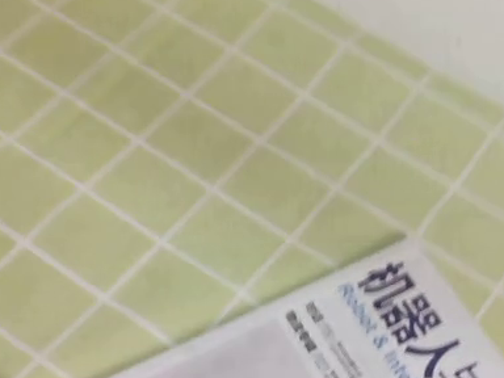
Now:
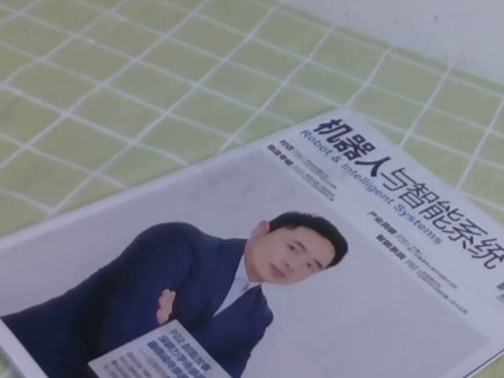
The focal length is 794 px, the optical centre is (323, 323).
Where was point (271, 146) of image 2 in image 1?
[291, 313]
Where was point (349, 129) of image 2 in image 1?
[410, 283]
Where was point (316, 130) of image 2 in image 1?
[362, 284]
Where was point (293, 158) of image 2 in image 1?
[318, 337]
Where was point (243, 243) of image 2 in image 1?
out of view
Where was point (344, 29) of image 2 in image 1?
[444, 82]
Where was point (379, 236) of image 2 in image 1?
out of view
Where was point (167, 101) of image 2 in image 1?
[164, 222]
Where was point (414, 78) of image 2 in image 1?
out of view
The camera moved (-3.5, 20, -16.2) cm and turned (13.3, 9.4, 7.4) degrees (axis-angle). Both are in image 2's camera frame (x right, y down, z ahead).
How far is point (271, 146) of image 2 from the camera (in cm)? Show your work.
Match in image 1: (291, 313)
Lens distortion: small
Corrected for the turn = (291, 313) rotated by (-13.3, -9.4, -7.4) degrees = (167, 515)
Disparity in y = 515 - 146 = 369 px
Pixels from centre = 515 - 323 = 192 px
Depth = (focal length * move down - pixels from centre * move ahead) / disparity = (794 * 20 - 192 * (-16.2)) / 369 = (15880 - (-3110.4)) / 369 = 18990.4 / 369 = 51.5 cm
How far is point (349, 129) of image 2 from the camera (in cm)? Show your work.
Match in image 1: (410, 283)
Lens distortion: small
Corrected for the turn = (410, 283) rotated by (-13.3, -9.4, -7.4) degrees = (286, 466)
Disparity in y = 466 - 129 = 337 px
Pixels from centre = 466 - 323 = 143 px
Depth = (focal length * move down - pixels from centre * move ahead) / disparity = (794 * 20 - 143 * (-16.2)) / 337 = (15880 - (-2316.6)) / 337 = 18196.6 / 337 = 54.0 cm
